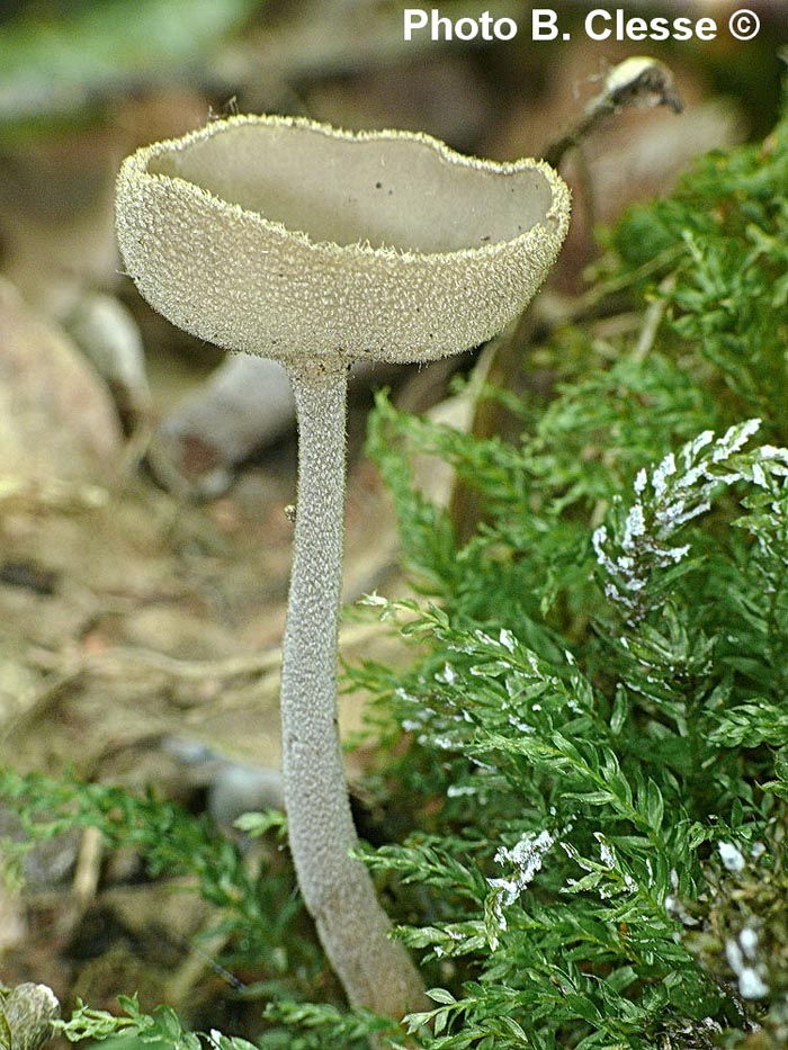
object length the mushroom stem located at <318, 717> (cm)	4
